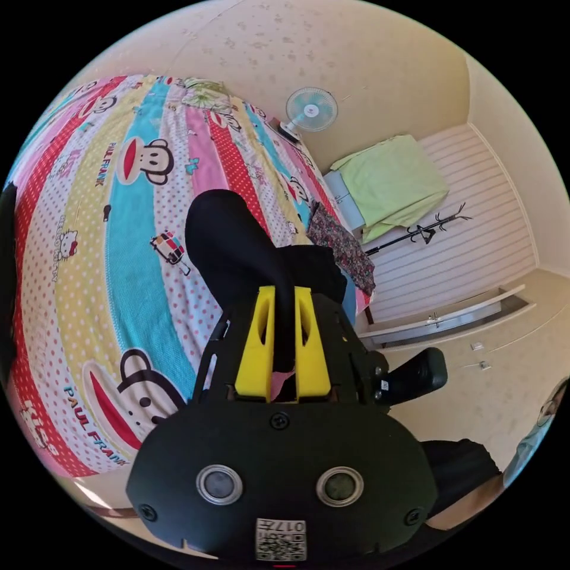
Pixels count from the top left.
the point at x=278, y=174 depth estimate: 62 centimeters
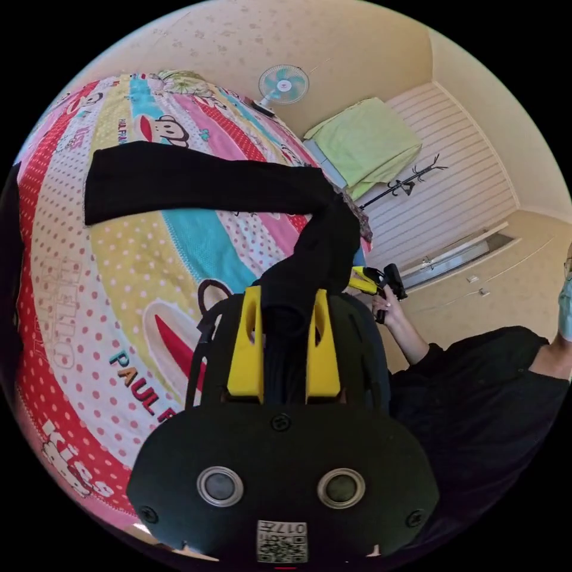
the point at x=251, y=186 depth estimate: 32 centimeters
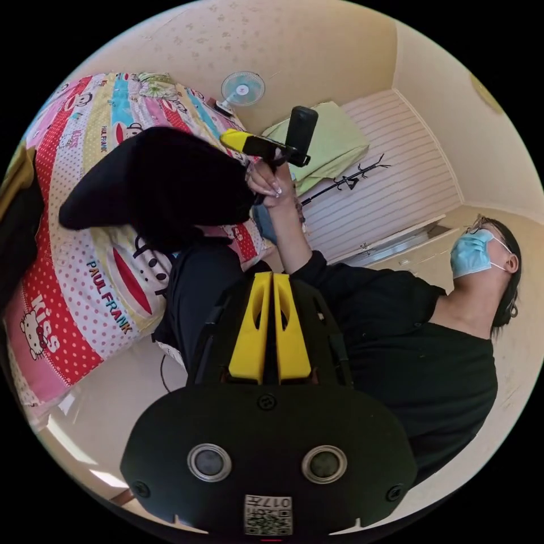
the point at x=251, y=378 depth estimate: 6 centimeters
